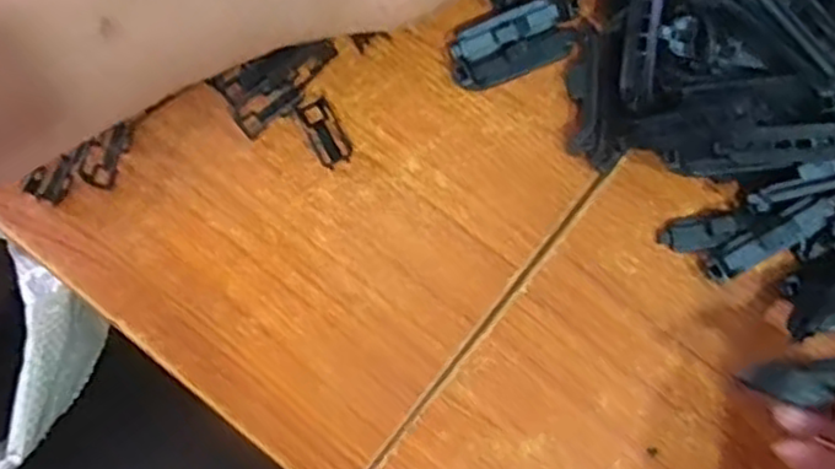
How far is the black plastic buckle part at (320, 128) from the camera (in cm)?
44.2
